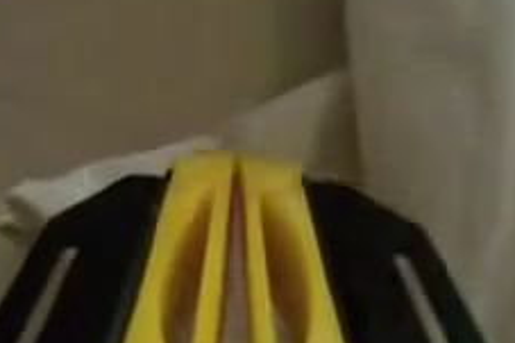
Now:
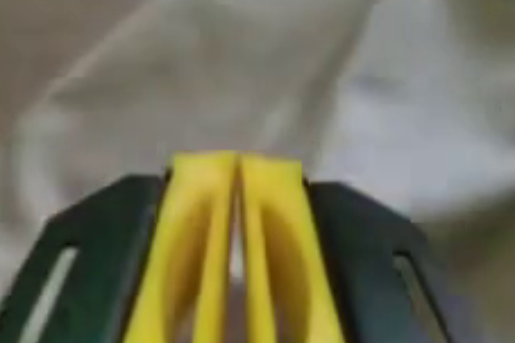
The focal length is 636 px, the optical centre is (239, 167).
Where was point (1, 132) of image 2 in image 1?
[221, 121]
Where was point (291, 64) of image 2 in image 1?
out of view
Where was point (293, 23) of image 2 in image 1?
out of view
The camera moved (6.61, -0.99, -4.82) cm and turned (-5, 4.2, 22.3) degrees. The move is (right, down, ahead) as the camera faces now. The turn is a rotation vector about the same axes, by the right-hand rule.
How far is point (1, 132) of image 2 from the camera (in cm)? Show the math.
In image 1: (221, 121)
Lens distortion: too large to triangulate
Estimated depth ≈ 24.4 cm
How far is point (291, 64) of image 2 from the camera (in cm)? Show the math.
In image 1: out of view, so can't triangulate
Estimated depth ≈ 25.6 cm
